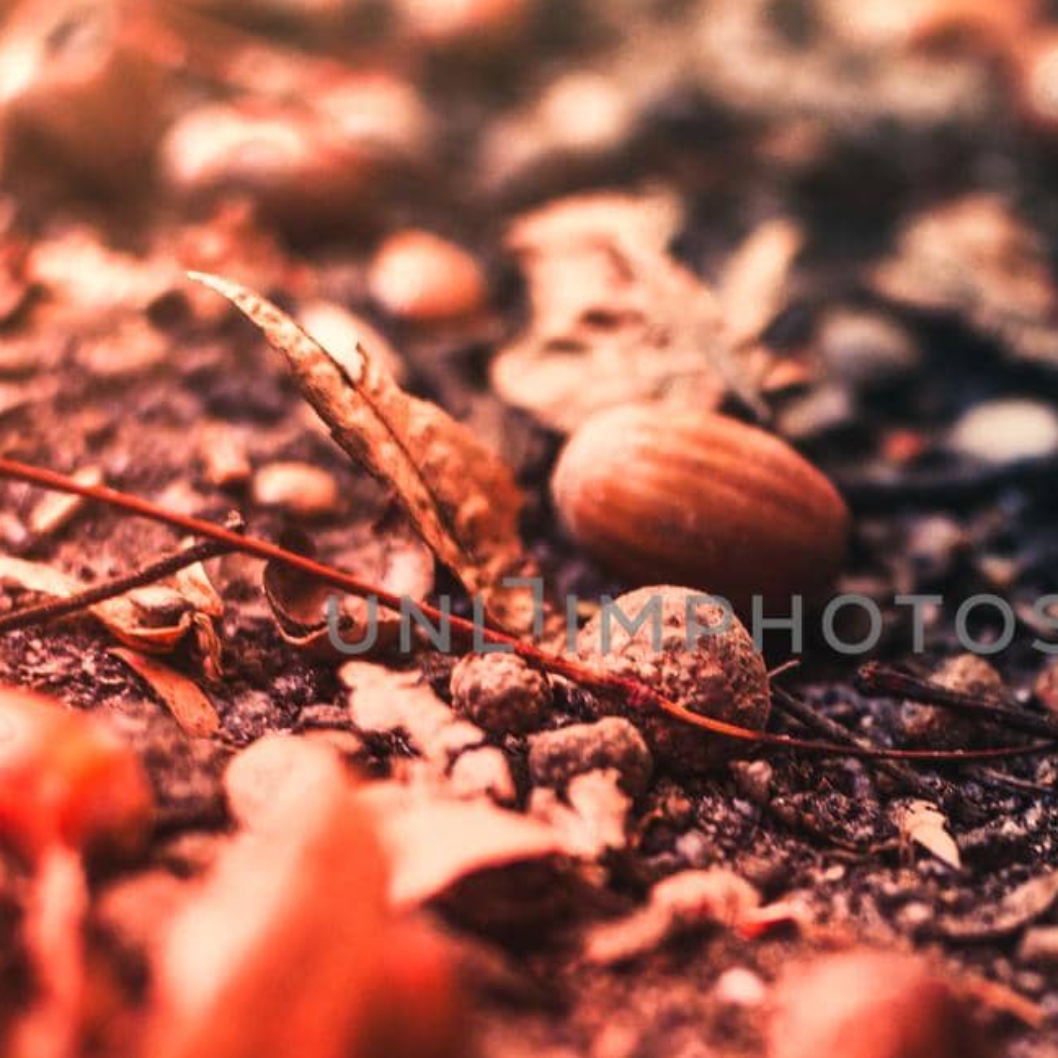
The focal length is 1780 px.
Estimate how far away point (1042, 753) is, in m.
0.14
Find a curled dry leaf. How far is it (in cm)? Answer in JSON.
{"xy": [244, 991], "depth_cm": 10.1}
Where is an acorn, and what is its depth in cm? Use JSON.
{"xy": [701, 505], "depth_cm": 14.6}
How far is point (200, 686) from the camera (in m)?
0.14
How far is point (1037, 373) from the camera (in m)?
0.18
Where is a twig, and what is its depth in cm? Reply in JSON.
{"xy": [139, 510], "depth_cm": 13.9}
